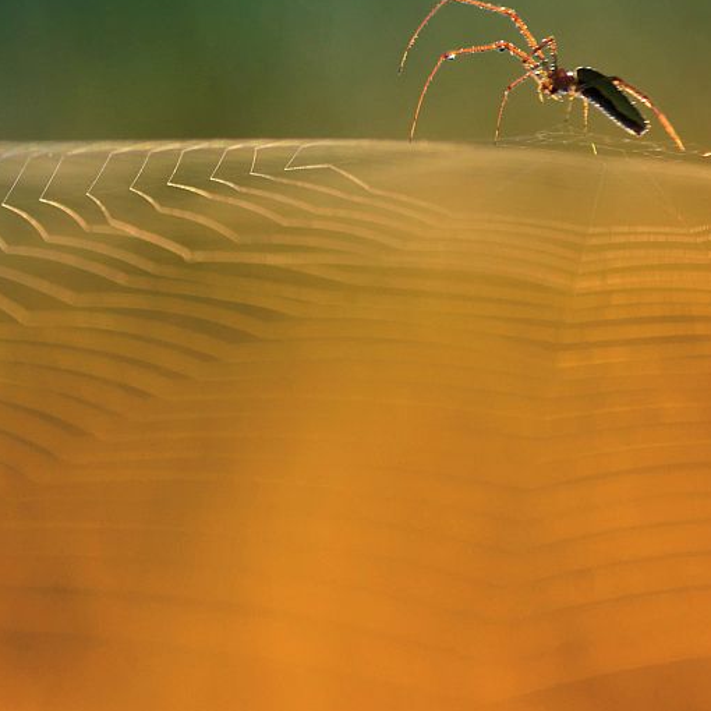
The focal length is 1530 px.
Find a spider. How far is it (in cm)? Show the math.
Position in the image: (548, 75)
Opposite edges: (411, 34), (683, 144)
Size in the image = sqrt((683 - 411)^2 + (144 - 34)^2) = 293 px
Real size ≈ 2.3 cm
Depth = focal length * real size / size in the image = 1530 * 2.3 / 293 = 12.0 cm
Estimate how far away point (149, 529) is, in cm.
6.5
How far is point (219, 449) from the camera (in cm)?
6.8
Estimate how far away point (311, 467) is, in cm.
6.7
